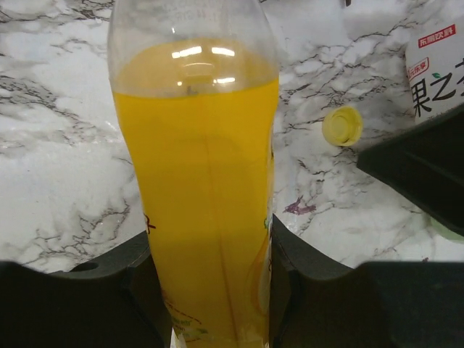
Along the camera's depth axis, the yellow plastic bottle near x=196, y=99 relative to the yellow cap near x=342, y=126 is closer.
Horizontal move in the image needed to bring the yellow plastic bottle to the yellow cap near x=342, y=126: right.
